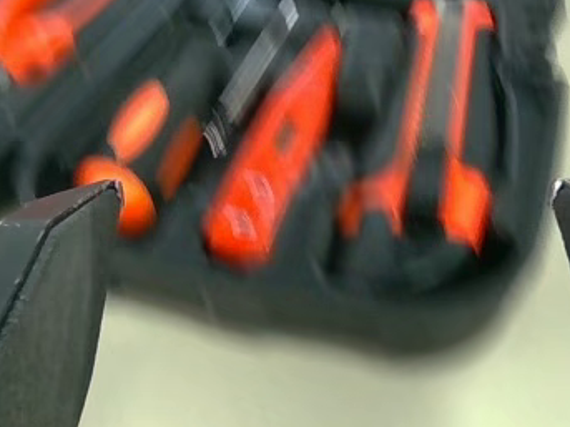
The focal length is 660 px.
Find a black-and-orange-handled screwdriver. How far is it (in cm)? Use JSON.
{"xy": [150, 150], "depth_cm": 19.3}
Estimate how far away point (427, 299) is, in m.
0.16
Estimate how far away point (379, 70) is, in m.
0.22
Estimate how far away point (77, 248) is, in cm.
8.3
